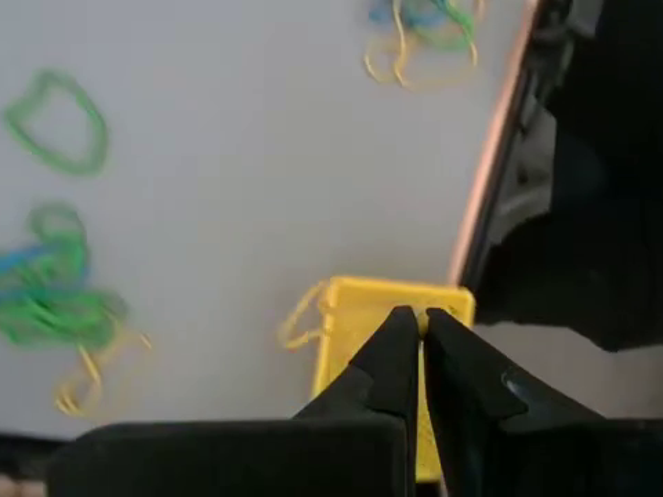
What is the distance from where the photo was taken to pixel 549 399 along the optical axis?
6.0 centimetres

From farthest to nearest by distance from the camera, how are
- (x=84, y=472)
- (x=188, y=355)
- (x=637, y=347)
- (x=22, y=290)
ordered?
1. (x=637, y=347)
2. (x=188, y=355)
3. (x=22, y=290)
4. (x=84, y=472)

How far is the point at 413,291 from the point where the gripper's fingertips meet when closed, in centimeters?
22.3

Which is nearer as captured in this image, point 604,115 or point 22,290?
point 22,290

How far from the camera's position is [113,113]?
32.1cm

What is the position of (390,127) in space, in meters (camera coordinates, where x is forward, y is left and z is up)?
(0.367, -0.049, 0.100)

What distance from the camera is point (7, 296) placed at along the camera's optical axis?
0.31 metres

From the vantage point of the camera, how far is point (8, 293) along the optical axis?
313 millimetres

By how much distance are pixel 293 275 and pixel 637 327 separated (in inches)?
25.02

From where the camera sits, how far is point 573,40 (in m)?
0.34

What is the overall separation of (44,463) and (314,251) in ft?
0.78

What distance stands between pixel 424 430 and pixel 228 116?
0.924 feet

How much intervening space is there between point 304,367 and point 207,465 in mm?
346

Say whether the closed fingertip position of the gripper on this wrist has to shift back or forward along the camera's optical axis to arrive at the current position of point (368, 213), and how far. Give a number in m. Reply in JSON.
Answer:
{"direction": "forward", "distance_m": 0.264}

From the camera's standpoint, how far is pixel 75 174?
1.051ft

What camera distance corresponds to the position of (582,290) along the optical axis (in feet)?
2.24

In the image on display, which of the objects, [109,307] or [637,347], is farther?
[637,347]

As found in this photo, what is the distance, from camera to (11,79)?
30.6 cm

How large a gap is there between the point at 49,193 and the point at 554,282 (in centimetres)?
67.7

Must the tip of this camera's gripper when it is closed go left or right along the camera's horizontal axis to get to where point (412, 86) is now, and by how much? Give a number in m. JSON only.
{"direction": "right", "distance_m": 0.046}

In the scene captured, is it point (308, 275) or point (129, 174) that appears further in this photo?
point (308, 275)

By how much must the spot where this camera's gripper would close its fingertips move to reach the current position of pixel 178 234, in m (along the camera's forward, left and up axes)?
(0.232, 0.132, 0.031)

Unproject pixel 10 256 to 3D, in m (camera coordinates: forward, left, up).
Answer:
(0.315, 0.210, -0.005)

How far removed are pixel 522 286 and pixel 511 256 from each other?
0.06m

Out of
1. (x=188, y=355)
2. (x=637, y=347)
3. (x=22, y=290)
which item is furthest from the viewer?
(x=637, y=347)

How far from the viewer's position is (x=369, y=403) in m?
0.06

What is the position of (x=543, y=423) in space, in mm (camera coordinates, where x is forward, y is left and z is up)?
(54, -27, -22)
